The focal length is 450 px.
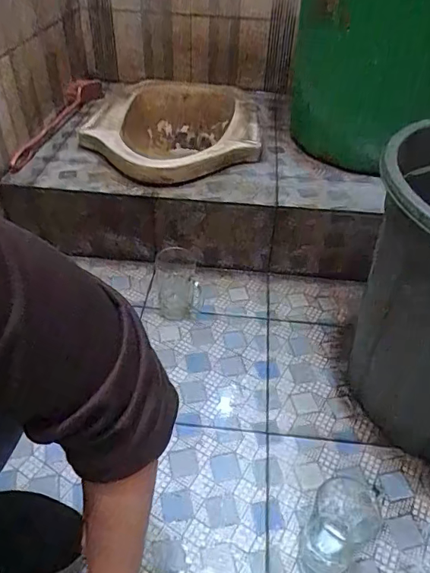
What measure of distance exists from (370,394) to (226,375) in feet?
0.783

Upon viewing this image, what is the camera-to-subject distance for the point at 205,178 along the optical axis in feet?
3.019

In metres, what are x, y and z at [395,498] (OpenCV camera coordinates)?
(0.255, 0.300, 0.632)

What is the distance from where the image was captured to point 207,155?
95.1 centimetres

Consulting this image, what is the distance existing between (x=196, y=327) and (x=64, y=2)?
38.96 inches

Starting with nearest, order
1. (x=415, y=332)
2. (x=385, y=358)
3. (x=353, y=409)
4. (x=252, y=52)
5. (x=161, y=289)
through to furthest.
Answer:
(x=415, y=332) < (x=385, y=358) < (x=353, y=409) < (x=161, y=289) < (x=252, y=52)

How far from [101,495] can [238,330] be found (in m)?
0.536

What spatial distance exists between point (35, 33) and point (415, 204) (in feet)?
2.980

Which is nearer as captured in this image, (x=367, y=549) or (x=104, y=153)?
(x=367, y=549)

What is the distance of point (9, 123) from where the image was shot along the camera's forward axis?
89.2 centimetres

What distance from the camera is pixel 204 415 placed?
2.377ft

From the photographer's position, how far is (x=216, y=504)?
620mm

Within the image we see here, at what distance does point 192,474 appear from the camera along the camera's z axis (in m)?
0.647

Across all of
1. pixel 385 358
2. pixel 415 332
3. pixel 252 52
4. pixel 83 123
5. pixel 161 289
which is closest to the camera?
pixel 415 332

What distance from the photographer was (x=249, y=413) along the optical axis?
729mm

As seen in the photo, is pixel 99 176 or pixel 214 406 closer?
pixel 214 406

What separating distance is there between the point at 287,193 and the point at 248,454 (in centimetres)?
50.9

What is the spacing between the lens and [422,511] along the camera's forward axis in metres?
0.622

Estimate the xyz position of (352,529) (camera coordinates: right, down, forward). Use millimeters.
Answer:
(184, 324, 598)

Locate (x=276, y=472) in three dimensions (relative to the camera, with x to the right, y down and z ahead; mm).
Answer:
(90, 271, 654)

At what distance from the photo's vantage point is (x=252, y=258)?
97.0 cm

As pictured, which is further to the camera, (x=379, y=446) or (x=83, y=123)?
(x=83, y=123)

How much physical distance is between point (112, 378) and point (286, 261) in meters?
0.689
